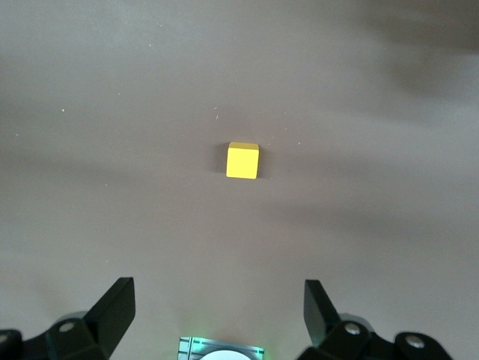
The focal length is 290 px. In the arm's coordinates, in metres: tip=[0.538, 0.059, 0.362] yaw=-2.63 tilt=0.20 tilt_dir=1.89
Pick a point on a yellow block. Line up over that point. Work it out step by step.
Yellow block: at (243, 154)
Where the gripper would land: (239, 158)
Gap right in the image ≈ 0.006 m
Gap up in the image ≈ 0.007 m
Image right, in the arm's axes = (cos(yaw), sin(yaw)) = (cos(-2.63), sin(-2.63)) = (-0.872, -0.490)
Image up, in the arm's axes = (-sin(yaw), cos(yaw)) = (0.490, -0.872)
Move = gap right · image right + gap up · image up = 0.006 · (-0.872, -0.490) + 0.007 · (0.490, -0.872) = (-0.002, -0.009) m
New position = tip + move = (0.538, 0.059) + (-0.002, -0.009) = (0.536, 0.050) m
Distance to move = √((-0.002)² + (-0.009)²) = 0.009 m
Lined up before the move (within 0.02 m)? 0.009 < 0.02, so yes
